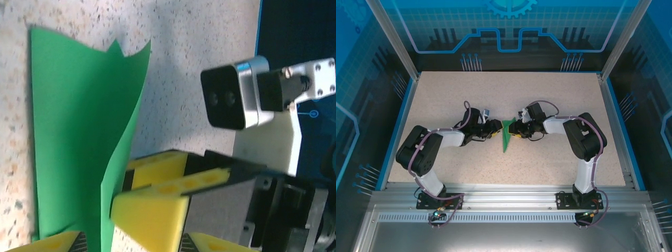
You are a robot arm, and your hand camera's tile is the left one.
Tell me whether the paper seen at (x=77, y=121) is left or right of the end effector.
Left.
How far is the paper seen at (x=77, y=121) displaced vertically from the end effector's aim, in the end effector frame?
Up by 2cm.
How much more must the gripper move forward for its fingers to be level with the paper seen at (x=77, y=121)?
Roughly 7cm.
